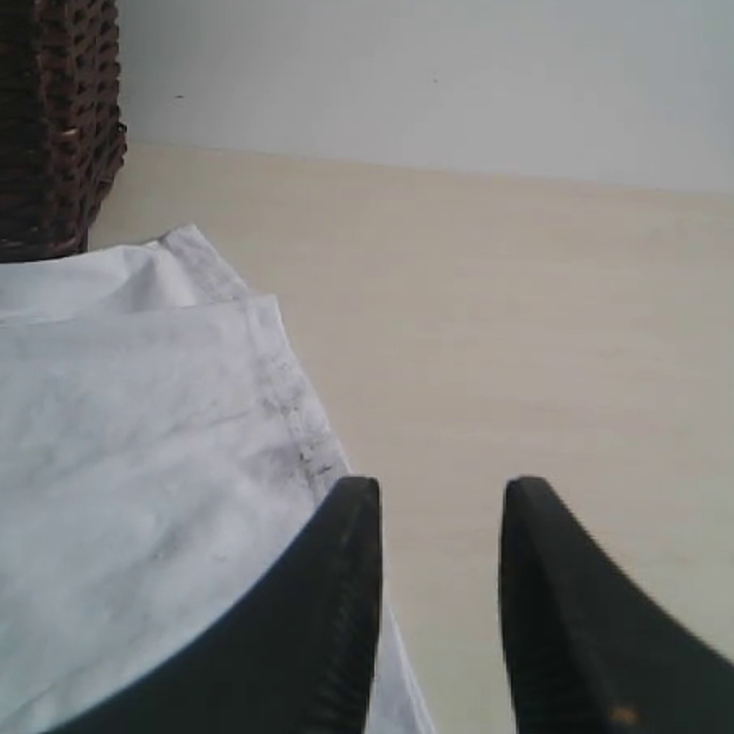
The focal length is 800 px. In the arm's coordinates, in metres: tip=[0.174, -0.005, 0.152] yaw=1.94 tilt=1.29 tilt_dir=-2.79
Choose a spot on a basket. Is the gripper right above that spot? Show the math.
Basket: at (20, 98)
Where the gripper would land: below the picture
Error right in the picture: about -0.205 m
Error up in the picture: about 0.319 m
Picture right, in the arm's axes = (cos(yaw), sin(yaw)) = (cos(1.94), sin(1.94)) = (-0.361, 0.933)
Picture up, in the arm's axes = (-sin(yaw), cos(yaw)) = (-0.933, -0.361)
Move = error right * picture right + error up * picture up = -0.205 * (-0.361, 0.933) + 0.319 * (-0.933, -0.361) = (-0.224, -0.306) m
Target = tip + move = (0.174, -0.005) + (-0.224, -0.306) = (-0.050, -0.311) m
Length of the move = sqrt((-0.224)^2 + (-0.306)^2) = 0.379 m
Lined up (within 0.02 m)? 0.379 >= 0.02, so no
